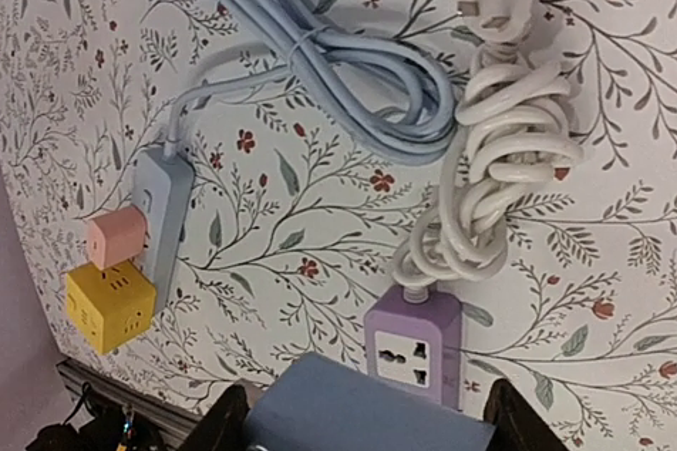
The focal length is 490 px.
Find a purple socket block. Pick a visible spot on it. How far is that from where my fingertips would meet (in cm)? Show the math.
Where the fingertips would meet: pixel (367, 406), depth ≈ 9.3 cm
Purple socket block: pixel (431, 322), depth ≈ 24.7 cm
Ahead = object depth - fingertip depth = 24.7 - 9.3 = 15.4 cm
Right of the fingertips ≈ 3.6 cm
Down from the fingertips ≈ 3.6 cm
Total distance = √(ahead² + right² + down²) = √(15.4² + 3.6² + 3.6²) = 16.2 cm
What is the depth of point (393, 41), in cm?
23.4
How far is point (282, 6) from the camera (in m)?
0.26
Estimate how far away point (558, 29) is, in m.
0.21
